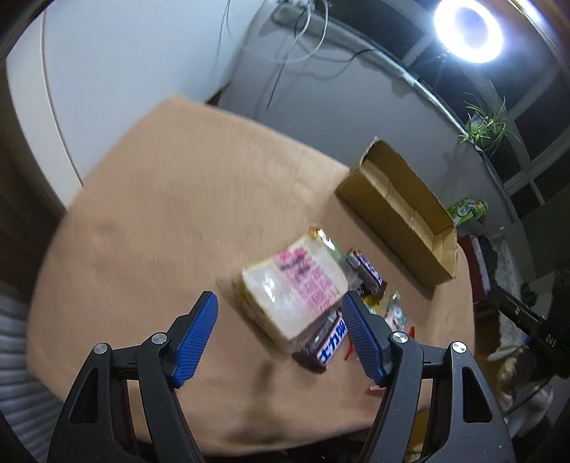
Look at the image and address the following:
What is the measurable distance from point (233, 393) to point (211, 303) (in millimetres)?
124

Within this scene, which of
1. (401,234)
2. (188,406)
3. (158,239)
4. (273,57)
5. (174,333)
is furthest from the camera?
(273,57)

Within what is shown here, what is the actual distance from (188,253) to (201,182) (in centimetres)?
8.9

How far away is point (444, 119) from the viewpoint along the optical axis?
51.7 centimetres

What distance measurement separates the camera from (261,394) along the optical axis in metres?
0.171

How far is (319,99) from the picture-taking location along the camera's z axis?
0.616 meters

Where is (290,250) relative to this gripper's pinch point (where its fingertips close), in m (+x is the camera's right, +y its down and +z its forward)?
(0.010, -0.021, 0.081)

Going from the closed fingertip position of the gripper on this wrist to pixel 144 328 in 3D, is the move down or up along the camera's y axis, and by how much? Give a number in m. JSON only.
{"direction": "down", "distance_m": 0.048}

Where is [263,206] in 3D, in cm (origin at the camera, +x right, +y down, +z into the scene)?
(-2.2, -3.6, 26.3)

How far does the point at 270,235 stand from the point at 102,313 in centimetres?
20.2

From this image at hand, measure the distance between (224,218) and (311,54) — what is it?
600mm

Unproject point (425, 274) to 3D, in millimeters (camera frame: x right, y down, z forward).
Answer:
(242, 63, 306)

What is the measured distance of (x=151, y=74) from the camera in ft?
0.684

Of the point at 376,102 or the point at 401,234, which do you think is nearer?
the point at 401,234

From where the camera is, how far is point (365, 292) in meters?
0.263

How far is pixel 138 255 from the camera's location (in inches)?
7.11

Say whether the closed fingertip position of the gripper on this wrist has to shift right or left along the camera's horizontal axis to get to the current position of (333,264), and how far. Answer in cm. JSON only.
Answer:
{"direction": "right", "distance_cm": 5.6}

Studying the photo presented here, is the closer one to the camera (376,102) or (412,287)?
(412,287)

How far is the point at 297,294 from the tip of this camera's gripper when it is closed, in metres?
0.066

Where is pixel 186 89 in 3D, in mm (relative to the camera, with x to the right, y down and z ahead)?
(-197, -305, 345)

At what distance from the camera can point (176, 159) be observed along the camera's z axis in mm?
241

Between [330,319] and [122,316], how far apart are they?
20.8cm

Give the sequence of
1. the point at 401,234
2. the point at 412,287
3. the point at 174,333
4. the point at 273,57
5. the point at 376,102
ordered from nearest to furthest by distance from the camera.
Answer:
the point at 174,333 → the point at 401,234 → the point at 412,287 → the point at 273,57 → the point at 376,102

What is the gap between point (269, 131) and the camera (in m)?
0.329

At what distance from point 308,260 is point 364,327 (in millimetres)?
133

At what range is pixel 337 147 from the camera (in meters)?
0.766

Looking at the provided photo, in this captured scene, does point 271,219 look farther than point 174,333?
Yes
